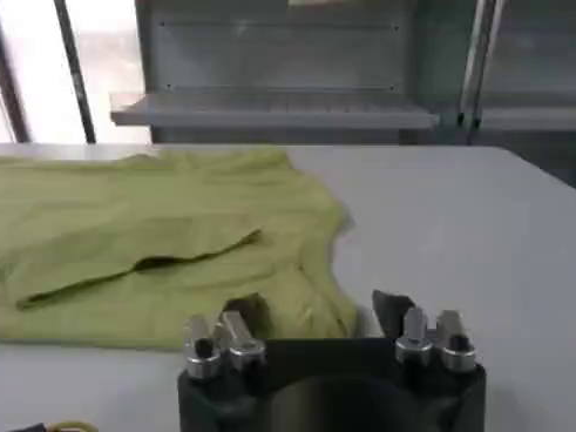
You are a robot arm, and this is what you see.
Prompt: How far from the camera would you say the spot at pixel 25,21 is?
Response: 157 centimetres

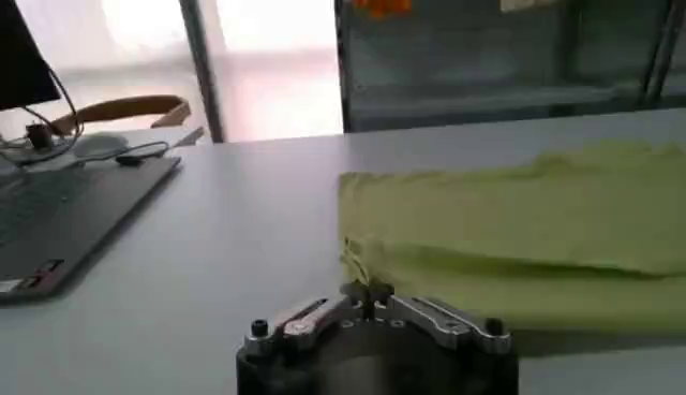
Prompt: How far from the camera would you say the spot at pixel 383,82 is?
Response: 153 centimetres

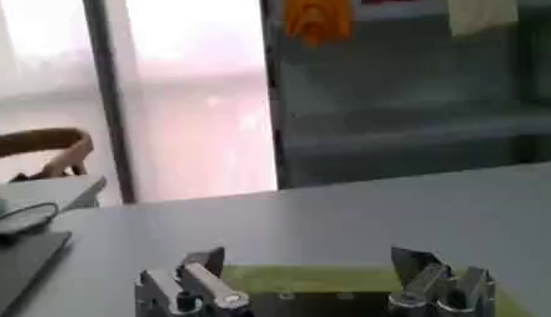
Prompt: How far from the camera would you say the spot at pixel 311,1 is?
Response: 107 centimetres

